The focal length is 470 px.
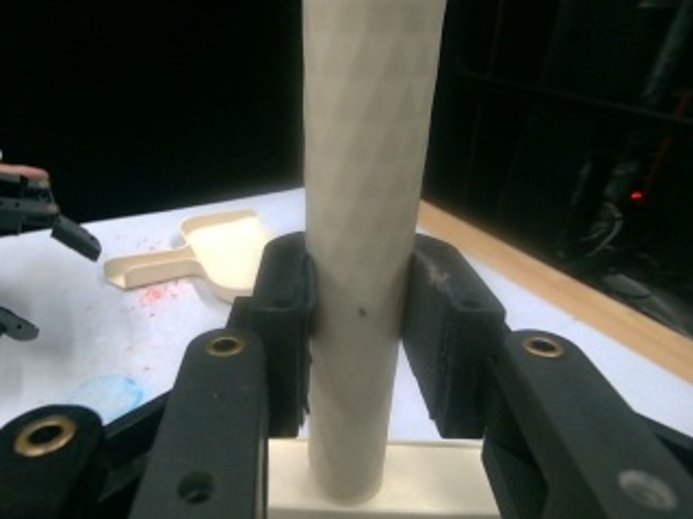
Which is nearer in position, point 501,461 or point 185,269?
point 501,461

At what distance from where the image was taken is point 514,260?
0.58 metres

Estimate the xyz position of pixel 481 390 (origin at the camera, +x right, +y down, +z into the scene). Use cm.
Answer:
(2.2, 2.2, 8.0)

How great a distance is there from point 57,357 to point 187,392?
350 millimetres

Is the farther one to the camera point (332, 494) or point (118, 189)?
point (118, 189)

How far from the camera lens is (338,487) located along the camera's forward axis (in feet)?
0.42

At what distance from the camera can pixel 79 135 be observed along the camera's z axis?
3.234 ft

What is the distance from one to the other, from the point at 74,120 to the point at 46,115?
0.174 feet

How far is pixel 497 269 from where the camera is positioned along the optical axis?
1.806 feet

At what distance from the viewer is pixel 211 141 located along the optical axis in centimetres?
120.8

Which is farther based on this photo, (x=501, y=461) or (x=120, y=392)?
(x=120, y=392)

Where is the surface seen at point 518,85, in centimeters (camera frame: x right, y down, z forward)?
(46.9, -47.8, 131.6)

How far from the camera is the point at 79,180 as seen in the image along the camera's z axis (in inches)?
40.21

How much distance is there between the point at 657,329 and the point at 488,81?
1.08 metres

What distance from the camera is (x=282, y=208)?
0.62 m

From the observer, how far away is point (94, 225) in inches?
21.22

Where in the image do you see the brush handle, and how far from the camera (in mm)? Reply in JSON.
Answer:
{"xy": [362, 247], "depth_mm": 87}

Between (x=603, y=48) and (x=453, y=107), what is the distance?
1.585ft
